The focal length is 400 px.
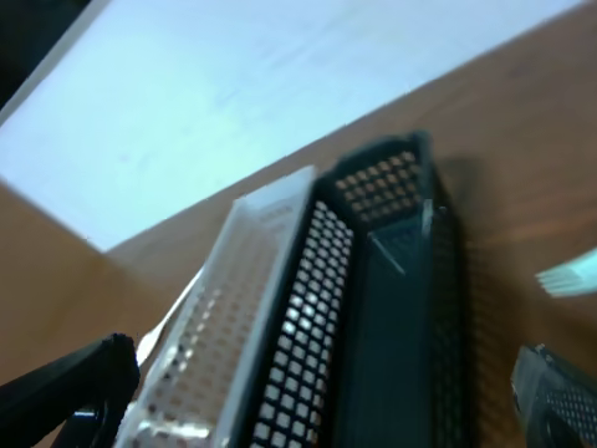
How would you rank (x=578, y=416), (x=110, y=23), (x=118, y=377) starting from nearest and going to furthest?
(x=578, y=416) < (x=118, y=377) < (x=110, y=23)

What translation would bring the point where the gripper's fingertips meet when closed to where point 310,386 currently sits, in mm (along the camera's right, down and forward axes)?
(4, 85, 202)

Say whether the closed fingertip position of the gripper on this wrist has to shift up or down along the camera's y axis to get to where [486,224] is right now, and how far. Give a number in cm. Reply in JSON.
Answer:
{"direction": "up", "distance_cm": 3.4}

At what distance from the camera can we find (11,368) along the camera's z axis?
34.49 inches

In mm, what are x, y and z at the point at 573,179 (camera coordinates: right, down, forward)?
(221, -35, 309)

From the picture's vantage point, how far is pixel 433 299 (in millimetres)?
226

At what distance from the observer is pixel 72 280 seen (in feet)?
3.325

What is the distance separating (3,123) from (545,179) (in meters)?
0.959

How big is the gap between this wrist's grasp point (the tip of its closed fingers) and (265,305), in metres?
0.213

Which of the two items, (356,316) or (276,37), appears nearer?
(356,316)

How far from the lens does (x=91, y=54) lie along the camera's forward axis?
26.42 inches

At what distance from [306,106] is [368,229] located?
309mm

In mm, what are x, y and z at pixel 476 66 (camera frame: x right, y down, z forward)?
(237, -208, 518)

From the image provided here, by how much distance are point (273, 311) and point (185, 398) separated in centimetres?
13.0

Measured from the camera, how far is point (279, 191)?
1.453 feet

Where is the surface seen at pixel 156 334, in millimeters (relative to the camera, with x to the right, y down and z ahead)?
(-198, 154, 576)

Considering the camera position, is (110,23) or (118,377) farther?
(110,23)

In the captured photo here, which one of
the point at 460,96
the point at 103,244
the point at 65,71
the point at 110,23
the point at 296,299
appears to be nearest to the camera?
the point at 296,299

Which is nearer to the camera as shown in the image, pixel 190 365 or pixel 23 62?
pixel 190 365

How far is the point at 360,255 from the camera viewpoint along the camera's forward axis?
1.326 ft

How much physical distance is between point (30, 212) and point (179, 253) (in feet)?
1.612

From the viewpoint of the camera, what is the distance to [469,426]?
23.9cm

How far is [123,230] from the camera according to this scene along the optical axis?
1.010 meters

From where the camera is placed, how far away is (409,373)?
0.285 m

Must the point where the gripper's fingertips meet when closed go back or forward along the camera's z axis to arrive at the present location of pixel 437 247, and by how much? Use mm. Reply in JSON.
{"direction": "forward", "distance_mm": 166}

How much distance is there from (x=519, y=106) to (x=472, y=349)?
27.5 centimetres

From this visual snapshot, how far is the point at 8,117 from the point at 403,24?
766mm
